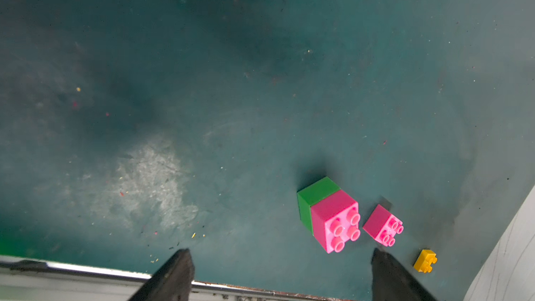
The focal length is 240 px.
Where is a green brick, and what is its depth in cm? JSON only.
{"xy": [317, 191], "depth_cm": 19.7}
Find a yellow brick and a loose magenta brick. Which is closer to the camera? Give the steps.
Yellow brick: pixel (425, 259), depth ≈ 37.3 cm
Loose magenta brick: pixel (383, 225), depth ≈ 25.6 cm
Compare the depths: 25.6 < 37.3
Closer to the camera: loose magenta brick
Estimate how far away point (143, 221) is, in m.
0.145
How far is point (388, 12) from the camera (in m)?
0.190
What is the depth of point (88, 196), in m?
0.127
